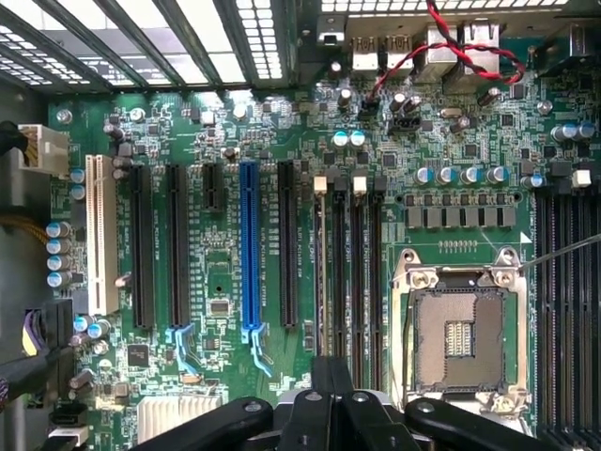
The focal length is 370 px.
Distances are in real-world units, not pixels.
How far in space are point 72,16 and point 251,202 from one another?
10.8 cm

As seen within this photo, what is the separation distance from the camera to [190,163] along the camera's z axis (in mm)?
209

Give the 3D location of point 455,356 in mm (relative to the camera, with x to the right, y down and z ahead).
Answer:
(88, 71, 207)

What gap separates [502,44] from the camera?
194 mm

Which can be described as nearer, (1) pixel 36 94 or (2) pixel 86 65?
(2) pixel 86 65

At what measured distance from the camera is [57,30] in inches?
5.77

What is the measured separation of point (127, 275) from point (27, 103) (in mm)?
109

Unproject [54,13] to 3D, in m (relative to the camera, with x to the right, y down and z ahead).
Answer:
(-0.090, -0.080, 0.135)

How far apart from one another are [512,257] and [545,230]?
0.023m

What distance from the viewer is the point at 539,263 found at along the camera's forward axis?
206 millimetres

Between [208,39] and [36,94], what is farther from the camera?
[36,94]

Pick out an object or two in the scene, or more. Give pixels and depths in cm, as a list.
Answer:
- open CPU socket (459, 337): 20.7 cm

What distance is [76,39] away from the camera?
154mm

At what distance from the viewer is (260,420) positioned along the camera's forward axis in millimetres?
91

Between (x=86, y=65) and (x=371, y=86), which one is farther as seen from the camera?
(x=371, y=86)

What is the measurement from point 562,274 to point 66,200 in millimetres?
282

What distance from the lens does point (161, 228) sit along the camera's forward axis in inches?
8.22

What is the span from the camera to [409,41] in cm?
18.9
